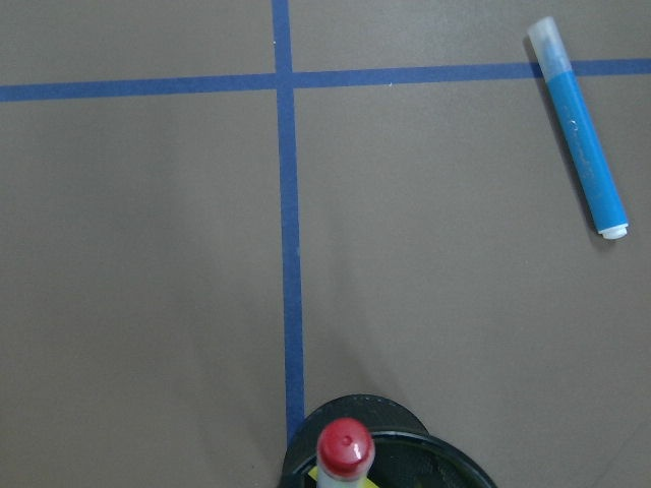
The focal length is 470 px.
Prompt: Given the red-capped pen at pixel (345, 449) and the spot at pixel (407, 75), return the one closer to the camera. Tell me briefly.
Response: The red-capped pen at pixel (345, 449) is closest.

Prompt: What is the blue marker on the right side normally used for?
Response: Writing or drawing

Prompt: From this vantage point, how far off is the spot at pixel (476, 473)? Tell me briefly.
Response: Roughly 17.4 centimetres from the viewpoint.

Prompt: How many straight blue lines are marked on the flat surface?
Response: Two blue lines

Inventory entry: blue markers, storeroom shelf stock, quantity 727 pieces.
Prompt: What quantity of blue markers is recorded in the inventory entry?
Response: 727 pieces

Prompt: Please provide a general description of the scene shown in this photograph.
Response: The photograph shows a plain greyish-brown surface marked with blue lines that cross each other. A blue marker with a pale end lies towards the upper right. At the bottom edge, a white object with a rounded red end is visible against a dark, curved object with a little yellow showing.

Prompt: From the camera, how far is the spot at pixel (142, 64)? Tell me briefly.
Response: The camera is 28.3 centimetres from the spot at pixel (142, 64).

